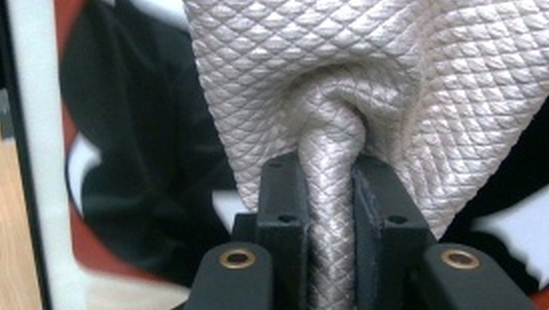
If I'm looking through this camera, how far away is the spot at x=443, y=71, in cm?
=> 8.4 centimeters from the camera.
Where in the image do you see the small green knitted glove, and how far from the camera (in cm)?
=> I don't see a small green knitted glove.
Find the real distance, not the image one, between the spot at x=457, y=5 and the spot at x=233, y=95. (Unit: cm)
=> My estimate is 4.4 centimeters.
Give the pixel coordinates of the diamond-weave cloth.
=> x=357, y=55
